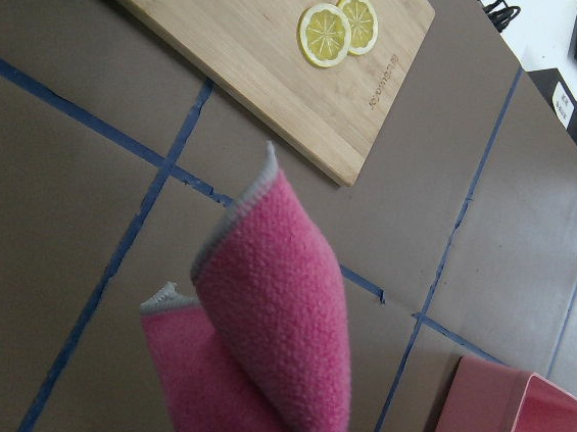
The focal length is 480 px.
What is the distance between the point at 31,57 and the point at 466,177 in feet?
1.74

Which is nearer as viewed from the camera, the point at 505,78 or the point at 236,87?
the point at 236,87

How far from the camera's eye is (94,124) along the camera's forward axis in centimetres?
36.3

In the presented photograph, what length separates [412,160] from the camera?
22.81 inches

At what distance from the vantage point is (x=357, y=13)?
482 millimetres

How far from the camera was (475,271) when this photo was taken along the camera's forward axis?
0.68 meters

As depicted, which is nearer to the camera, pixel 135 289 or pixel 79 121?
pixel 79 121

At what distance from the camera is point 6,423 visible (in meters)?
0.35

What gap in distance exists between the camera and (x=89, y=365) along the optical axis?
0.38m

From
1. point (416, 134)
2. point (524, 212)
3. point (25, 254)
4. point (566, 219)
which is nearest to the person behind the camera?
point (25, 254)

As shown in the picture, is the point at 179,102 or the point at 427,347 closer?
the point at 179,102

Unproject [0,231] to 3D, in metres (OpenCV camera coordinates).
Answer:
(-0.203, 0.011, 0.334)

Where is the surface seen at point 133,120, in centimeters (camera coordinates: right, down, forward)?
(-12.4, -7.7, 38.0)

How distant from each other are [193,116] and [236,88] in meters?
0.04

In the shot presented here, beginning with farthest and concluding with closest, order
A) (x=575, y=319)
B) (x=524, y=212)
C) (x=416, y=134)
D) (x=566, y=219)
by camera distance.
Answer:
(x=575, y=319), (x=566, y=219), (x=524, y=212), (x=416, y=134)

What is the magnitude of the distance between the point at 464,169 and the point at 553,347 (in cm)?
44.0

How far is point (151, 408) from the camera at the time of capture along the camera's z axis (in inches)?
16.34

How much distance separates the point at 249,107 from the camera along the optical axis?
43.4 centimetres

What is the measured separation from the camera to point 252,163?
0.45 meters

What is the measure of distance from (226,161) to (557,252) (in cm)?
66.6

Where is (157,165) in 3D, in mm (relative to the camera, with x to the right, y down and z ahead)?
(-109, -42, 395)

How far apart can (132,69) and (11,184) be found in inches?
4.90

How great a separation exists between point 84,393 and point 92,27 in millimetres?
285
